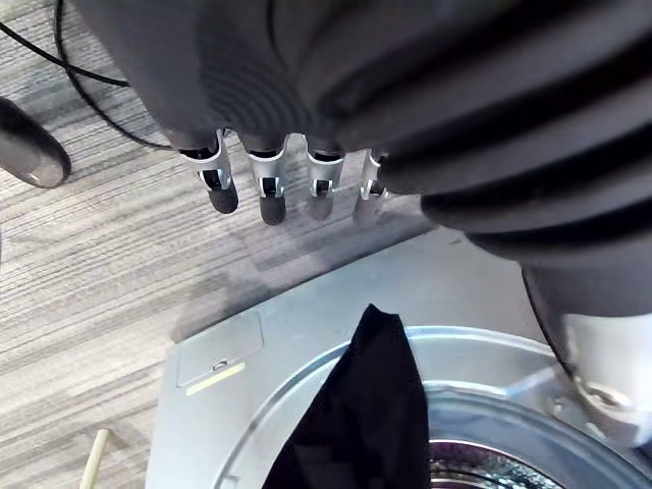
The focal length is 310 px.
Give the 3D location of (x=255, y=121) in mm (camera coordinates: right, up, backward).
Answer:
(-21, 35, -81)

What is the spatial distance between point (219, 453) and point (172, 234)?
336 millimetres

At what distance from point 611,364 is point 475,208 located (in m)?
0.078

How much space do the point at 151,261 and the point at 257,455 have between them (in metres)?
0.364

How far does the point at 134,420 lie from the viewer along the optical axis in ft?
2.363

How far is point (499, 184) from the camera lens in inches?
2.24

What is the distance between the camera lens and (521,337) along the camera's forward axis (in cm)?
32.0

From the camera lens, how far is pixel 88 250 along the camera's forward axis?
48.9 cm

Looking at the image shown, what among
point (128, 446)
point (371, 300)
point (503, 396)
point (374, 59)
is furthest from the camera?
point (128, 446)

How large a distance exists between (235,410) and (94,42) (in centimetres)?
46.4

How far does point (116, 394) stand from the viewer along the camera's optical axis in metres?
0.661

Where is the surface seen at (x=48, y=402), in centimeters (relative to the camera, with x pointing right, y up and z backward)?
(-58.7, -30.5, -63.2)

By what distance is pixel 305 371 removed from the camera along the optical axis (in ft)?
1.206

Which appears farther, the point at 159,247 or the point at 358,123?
the point at 159,247

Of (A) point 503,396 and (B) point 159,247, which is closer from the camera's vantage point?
(A) point 503,396

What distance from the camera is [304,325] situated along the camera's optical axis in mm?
426

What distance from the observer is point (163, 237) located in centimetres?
50.7
